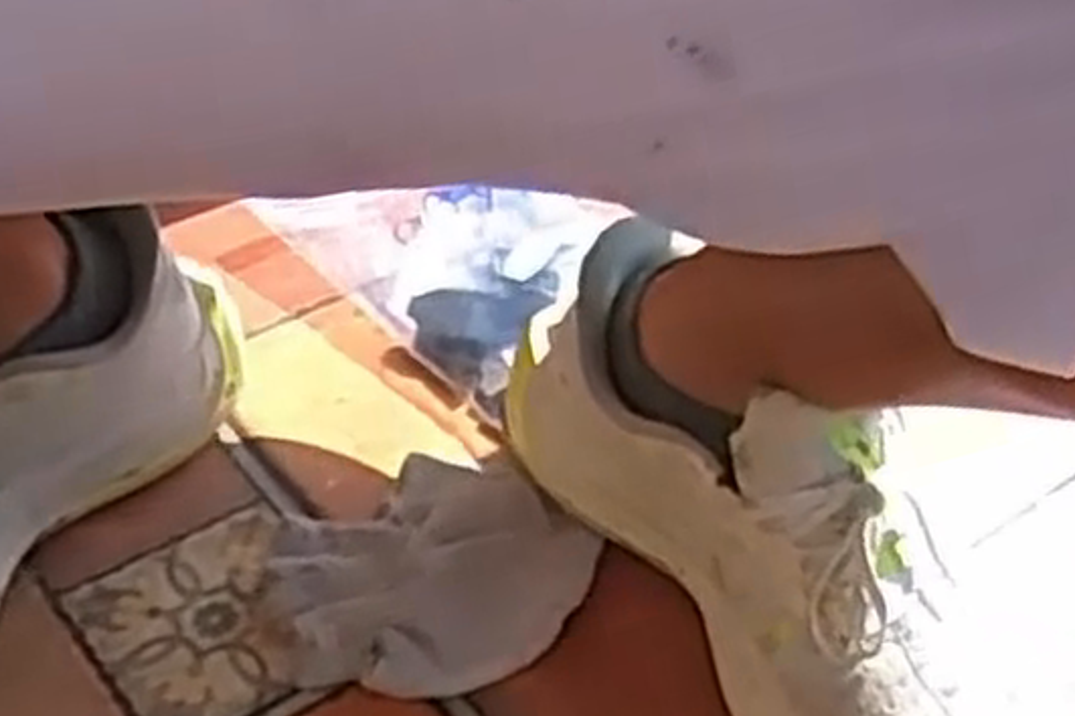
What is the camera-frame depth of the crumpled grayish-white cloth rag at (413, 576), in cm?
60.4
